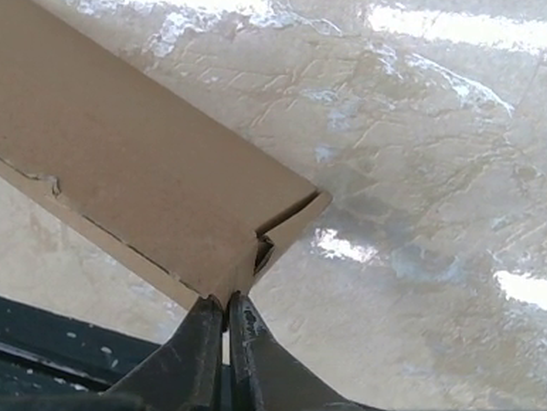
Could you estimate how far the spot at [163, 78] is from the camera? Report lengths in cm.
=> 29 cm
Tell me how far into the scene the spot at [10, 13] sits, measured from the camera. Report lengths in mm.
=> 245 mm
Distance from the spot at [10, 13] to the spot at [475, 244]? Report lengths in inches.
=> 9 in
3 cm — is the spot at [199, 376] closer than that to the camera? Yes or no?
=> no
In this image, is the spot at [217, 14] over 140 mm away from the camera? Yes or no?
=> yes
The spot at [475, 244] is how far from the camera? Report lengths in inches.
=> 10 in
